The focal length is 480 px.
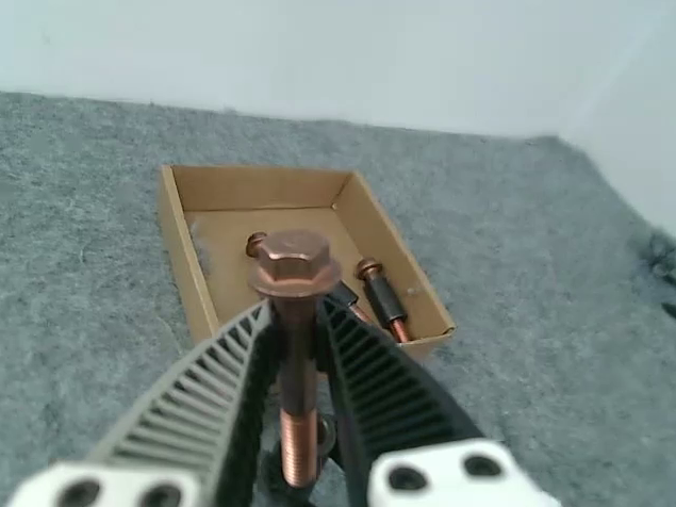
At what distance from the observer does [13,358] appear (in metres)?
0.240

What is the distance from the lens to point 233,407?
0.091 m

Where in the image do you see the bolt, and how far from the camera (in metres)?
(293, 264), 0.111 metres

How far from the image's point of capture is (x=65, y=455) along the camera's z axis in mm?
223

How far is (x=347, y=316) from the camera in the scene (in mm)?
121

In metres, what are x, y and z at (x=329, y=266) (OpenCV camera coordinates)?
(-0.002, 0.003, 0.117)

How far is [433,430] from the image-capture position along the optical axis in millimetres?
84

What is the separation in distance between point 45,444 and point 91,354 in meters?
0.050

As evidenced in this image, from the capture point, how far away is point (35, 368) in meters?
0.241

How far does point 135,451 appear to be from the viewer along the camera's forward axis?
0.079m

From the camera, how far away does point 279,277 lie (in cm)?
11.2

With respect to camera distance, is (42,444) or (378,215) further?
(378,215)

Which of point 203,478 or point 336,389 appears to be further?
point 336,389

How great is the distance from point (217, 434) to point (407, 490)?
0.034m

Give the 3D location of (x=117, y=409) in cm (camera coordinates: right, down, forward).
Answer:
(-11.1, 7.9, 24.3)

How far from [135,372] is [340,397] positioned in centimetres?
19.7

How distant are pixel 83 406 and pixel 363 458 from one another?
0.208 meters

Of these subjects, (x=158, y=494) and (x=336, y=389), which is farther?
(x=336, y=389)
